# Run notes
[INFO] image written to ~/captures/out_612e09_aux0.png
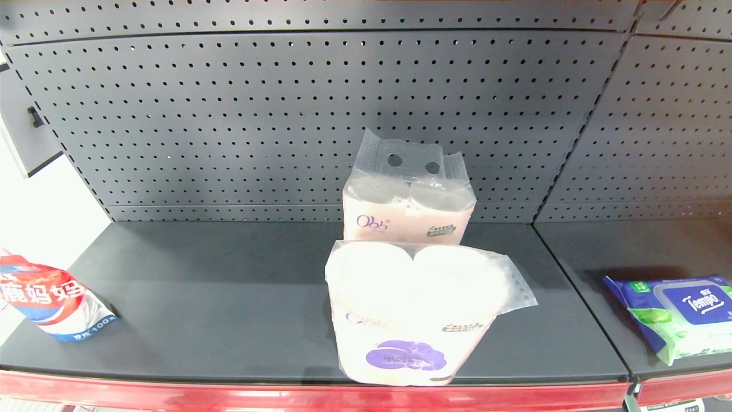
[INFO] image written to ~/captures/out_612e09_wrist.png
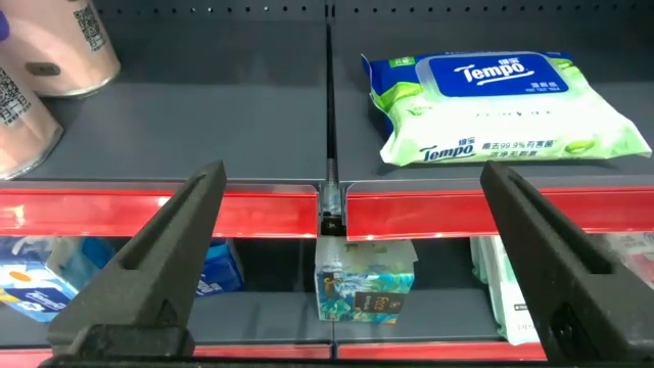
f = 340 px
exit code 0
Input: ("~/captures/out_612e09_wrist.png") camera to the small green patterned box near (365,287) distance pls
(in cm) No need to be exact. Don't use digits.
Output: forty-nine centimetres
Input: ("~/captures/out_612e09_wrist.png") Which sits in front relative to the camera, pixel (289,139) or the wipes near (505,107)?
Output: the wipes near (505,107)
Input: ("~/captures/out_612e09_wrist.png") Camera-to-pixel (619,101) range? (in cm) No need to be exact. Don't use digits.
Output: thirty-three centimetres
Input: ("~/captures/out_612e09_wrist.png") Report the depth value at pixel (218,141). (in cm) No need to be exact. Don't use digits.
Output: twenty-nine centimetres
